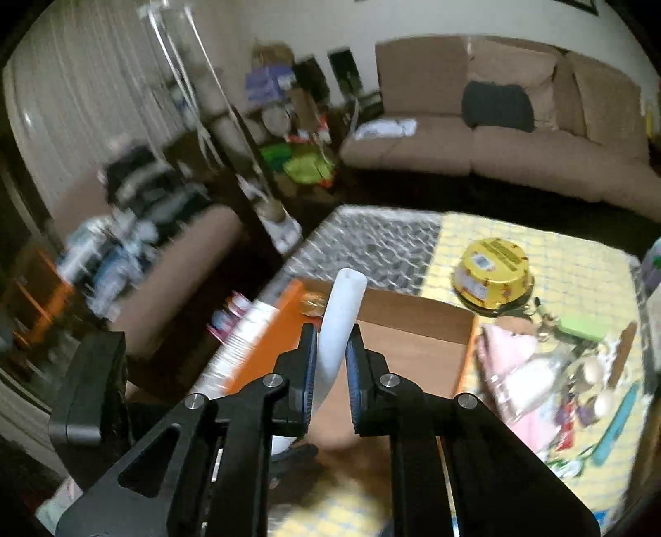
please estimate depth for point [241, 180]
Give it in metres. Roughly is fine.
Around 1.46 metres

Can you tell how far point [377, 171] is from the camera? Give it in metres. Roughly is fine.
Around 1.10 metres

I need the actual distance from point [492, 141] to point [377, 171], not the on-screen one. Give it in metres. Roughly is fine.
Around 0.55 metres

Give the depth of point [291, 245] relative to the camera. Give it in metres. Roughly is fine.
Around 1.38 metres

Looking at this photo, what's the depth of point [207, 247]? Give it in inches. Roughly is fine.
Around 35 inches

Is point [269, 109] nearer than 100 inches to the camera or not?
Yep

